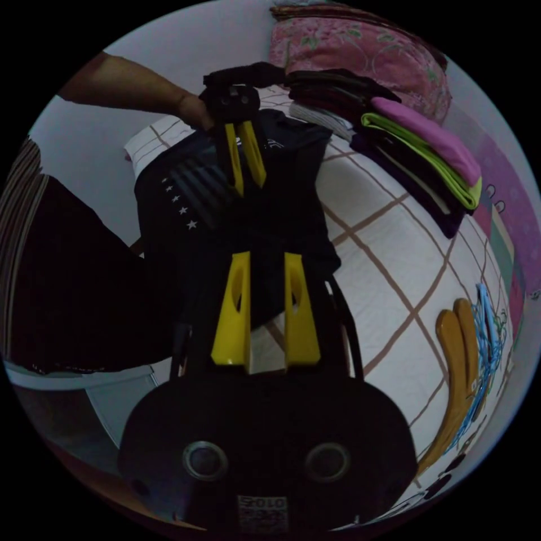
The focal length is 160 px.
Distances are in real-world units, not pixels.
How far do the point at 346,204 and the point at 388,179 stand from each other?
0.898ft

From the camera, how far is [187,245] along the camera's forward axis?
1.101 feet

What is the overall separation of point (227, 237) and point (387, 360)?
422 mm

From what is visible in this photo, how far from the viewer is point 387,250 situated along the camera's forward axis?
0.306 metres

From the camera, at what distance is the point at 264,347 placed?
265 mm

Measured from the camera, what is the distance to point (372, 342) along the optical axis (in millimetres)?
249

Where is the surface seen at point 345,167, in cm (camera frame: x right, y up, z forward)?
(24.5, 34.4, 39.9)

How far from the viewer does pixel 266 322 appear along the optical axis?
10.78 inches

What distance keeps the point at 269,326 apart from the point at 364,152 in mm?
672

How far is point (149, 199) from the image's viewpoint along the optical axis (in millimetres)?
404

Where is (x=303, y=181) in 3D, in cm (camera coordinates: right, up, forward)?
(9.1, 24.0, 36.0)

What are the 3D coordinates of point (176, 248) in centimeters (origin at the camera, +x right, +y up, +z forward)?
(-21.9, 6.3, 33.6)

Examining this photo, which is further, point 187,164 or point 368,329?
point 187,164

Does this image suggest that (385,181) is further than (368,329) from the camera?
Yes

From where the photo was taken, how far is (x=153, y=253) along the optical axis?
34.1cm

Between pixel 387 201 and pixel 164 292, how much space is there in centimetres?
63.5

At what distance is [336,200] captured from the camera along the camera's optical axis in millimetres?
352

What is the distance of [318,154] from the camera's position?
402 millimetres

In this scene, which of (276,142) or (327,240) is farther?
(276,142)

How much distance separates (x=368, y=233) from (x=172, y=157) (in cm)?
74.1

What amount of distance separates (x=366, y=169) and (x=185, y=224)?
58.3 centimetres
